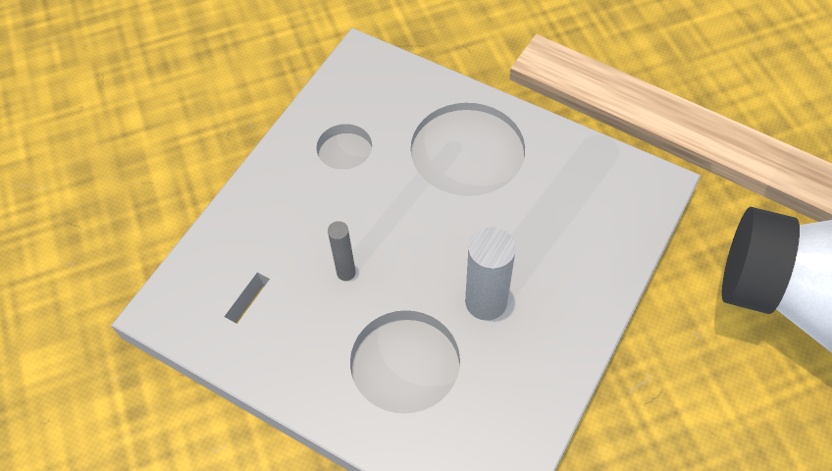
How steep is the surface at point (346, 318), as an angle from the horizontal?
About 0 degrees.
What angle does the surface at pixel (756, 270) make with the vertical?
About 46 degrees.
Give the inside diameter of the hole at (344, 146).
About 2 centimeters.
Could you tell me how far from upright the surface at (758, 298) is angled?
About 10 degrees.
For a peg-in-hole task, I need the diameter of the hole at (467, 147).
About 4 centimeters.
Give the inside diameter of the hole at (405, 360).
About 3 centimeters.
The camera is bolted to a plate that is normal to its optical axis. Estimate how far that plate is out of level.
About 30 degrees.
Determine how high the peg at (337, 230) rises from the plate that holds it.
About 3 centimeters.
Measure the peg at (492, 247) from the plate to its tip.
About 3 centimeters.
